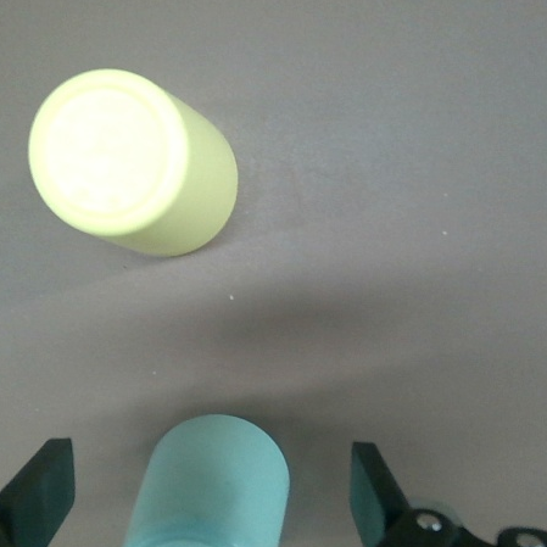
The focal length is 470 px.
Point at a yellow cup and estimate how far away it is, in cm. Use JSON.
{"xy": [129, 158], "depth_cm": 15.9}
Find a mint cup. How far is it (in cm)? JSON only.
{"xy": [215, 494], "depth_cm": 18.6}
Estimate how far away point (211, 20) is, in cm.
23.4
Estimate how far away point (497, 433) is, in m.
0.24
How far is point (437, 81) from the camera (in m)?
0.23
